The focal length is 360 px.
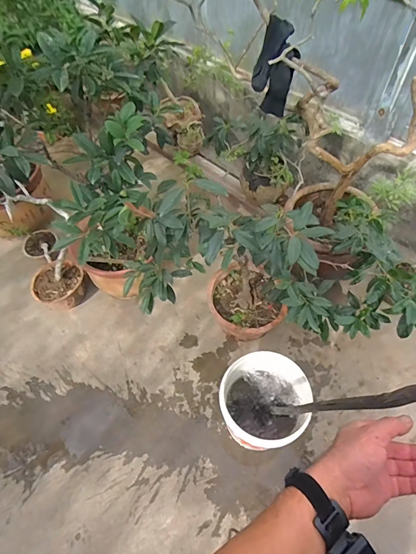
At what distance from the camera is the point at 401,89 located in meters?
1.426

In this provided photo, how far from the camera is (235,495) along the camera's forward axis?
1307 mm

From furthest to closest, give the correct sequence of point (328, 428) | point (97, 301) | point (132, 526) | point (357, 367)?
point (97, 301) > point (357, 367) > point (328, 428) > point (132, 526)

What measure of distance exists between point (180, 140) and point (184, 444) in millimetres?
1447

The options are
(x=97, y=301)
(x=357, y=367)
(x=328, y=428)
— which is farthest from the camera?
(x=97, y=301)

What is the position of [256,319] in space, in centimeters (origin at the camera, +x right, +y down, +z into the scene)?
(19.8, 17.3, 148.2)

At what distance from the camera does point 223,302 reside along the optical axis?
5.067 ft

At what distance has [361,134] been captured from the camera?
1672 millimetres

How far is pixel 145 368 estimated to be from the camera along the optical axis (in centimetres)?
158.5

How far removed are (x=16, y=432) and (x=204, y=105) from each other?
200.9 centimetres

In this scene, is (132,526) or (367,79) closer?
(132,526)

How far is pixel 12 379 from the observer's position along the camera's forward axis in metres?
1.580

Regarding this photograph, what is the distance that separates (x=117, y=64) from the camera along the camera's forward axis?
93.3cm

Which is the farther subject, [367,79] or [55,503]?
[367,79]

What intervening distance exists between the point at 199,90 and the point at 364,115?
1.001 m

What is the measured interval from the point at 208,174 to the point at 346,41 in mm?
854

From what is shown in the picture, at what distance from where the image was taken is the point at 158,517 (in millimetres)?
1268

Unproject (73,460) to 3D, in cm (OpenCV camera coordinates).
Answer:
(-51.8, 70.9, 139.5)

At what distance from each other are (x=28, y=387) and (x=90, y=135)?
109.0 cm

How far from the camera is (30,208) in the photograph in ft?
6.140

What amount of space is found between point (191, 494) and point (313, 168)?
1.643m

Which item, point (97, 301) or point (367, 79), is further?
point (97, 301)

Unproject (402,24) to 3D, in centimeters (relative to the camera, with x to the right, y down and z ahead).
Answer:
(68.0, -88.1, 126.1)
